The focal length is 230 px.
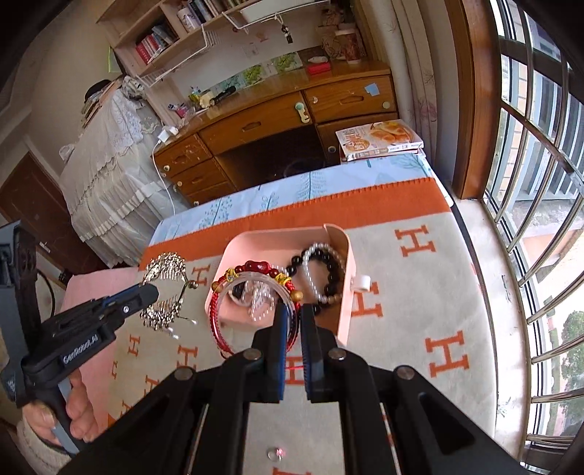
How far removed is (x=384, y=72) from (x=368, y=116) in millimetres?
200

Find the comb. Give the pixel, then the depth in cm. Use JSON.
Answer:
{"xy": [163, 315], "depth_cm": 17.5}

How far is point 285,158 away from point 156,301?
4.085ft

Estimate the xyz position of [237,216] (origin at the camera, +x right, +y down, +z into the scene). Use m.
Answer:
(-0.108, -0.067, 0.420)

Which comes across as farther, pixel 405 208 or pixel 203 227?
pixel 203 227

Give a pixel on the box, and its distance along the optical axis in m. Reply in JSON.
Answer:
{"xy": [348, 278], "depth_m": 0.229}

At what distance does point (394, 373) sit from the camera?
0.202 feet

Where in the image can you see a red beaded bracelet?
[256,268]

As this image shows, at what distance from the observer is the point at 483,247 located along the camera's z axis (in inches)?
20.57

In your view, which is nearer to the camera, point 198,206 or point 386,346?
point 386,346

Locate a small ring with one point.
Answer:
(272, 454)

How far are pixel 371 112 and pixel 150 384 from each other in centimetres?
102.1

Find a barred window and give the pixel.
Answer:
(540, 219)

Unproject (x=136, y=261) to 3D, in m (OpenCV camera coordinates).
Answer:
(-1.330, 0.082, 1.558)

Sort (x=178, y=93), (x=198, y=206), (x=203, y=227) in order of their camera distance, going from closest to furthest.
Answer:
(x=203, y=227) → (x=198, y=206) → (x=178, y=93)

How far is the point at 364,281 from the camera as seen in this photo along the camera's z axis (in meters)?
0.226

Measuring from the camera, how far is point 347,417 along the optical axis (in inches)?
1.81

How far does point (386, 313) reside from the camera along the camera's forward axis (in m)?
0.226

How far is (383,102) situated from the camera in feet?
2.109

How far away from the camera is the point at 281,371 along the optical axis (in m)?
0.068

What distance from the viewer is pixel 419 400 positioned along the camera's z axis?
0.047 meters

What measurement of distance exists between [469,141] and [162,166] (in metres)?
1.331
